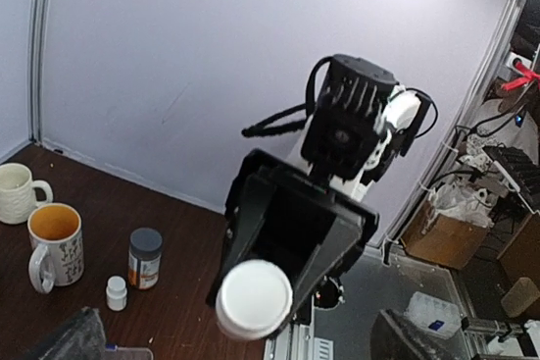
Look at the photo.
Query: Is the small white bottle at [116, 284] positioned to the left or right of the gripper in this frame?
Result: Left
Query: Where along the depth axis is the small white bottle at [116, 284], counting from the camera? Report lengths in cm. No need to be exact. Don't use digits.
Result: Forty-seven centimetres
